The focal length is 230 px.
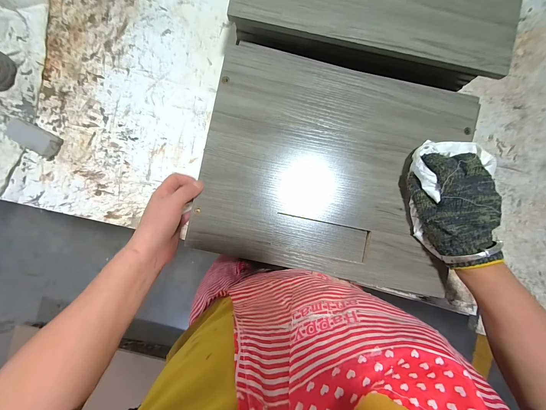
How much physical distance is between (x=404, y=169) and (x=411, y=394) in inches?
10.71

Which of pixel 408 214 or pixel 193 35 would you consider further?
pixel 193 35

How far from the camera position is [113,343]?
25.5 centimetres

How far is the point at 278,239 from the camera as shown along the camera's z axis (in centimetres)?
33.9

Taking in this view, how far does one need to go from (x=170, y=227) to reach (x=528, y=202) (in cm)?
58.5

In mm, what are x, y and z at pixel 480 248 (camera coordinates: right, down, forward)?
(250, 53, 282)

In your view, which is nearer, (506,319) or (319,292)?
(319,292)

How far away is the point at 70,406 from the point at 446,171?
469mm

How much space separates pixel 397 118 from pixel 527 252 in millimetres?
335

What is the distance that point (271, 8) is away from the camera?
308 millimetres

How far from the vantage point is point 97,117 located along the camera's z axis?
395 mm

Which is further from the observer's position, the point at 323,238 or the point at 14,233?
the point at 14,233

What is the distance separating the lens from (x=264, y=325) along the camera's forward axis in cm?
19.5

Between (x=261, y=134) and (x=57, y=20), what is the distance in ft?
1.345

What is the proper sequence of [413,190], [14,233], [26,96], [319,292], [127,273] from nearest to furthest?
[319,292]
[127,273]
[413,190]
[26,96]
[14,233]

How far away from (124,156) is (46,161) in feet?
0.417

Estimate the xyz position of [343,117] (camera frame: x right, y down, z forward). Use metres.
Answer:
(0.102, -0.127, 0.339)

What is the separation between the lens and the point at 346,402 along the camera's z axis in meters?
0.130

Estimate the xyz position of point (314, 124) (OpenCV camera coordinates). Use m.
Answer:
(0.060, -0.117, 0.339)

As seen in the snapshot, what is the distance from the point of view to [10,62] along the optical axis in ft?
1.262

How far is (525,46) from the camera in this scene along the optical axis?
0.419 m

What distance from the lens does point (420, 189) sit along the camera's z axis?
0.308 meters

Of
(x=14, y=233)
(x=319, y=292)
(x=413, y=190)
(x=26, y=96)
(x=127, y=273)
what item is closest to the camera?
(x=319, y=292)
